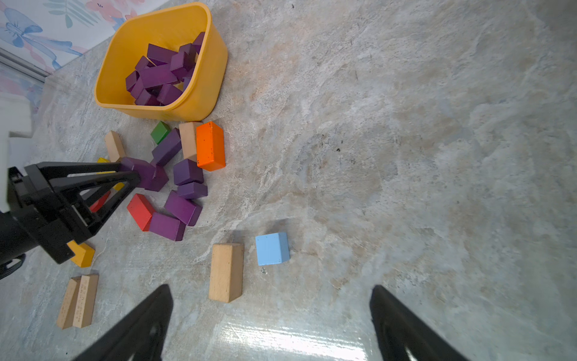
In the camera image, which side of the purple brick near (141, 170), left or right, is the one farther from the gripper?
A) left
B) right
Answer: A)
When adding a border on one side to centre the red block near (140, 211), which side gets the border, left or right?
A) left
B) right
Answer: A)
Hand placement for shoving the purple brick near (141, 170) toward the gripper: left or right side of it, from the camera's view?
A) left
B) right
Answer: A)
